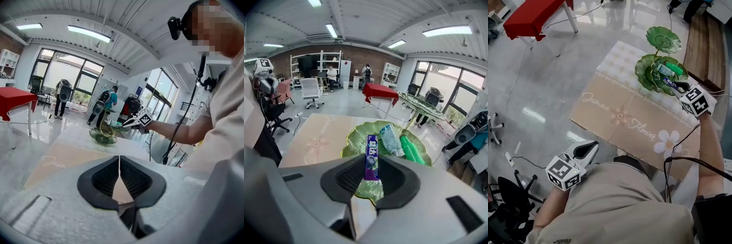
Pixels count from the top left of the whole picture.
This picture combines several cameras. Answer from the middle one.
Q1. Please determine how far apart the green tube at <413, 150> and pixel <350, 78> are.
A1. 4.84 m

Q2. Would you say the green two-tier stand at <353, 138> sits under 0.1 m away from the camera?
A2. No

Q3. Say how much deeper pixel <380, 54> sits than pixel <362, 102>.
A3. 0.64 m

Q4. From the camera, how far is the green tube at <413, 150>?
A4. 0.13 m

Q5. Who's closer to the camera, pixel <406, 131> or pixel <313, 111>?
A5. Pixel <406, 131>

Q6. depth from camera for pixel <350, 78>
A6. 4.01 m

